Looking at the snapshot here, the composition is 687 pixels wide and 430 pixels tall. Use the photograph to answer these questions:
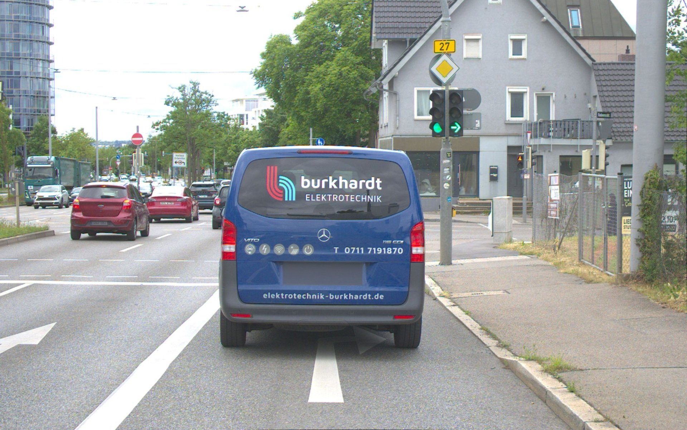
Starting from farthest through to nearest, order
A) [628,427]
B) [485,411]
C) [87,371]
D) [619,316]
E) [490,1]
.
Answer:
[490,1] → [619,316] → [87,371] → [485,411] → [628,427]

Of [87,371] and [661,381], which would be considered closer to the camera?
[661,381]

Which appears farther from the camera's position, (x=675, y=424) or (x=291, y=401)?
(x=291, y=401)

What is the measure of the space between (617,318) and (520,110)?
1790 inches

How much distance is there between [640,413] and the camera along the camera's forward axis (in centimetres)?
777

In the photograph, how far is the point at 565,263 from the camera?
2115 centimetres

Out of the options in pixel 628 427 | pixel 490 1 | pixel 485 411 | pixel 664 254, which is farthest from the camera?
pixel 490 1

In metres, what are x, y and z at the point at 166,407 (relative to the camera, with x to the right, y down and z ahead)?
(-1.20, 1.35, 8.44)

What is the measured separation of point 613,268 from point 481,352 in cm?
844

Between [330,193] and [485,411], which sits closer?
[485,411]

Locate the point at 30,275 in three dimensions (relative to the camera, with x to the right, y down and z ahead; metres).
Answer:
(-5.17, 1.06, 20.44)

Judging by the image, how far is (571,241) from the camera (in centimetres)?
2716

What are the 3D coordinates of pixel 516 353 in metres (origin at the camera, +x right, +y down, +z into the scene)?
(1.61, 1.30, 11.29)

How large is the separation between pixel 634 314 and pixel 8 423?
25.8 feet

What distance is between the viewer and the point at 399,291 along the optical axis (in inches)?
404

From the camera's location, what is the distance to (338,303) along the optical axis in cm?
1024

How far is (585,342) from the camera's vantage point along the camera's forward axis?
11523 mm

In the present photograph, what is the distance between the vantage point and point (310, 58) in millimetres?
75529

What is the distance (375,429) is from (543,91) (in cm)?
5158

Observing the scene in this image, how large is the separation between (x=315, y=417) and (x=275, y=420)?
30cm

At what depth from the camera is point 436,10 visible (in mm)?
61455

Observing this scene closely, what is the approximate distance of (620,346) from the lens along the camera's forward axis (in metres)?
11.1

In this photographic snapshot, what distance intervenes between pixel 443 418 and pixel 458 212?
48641mm
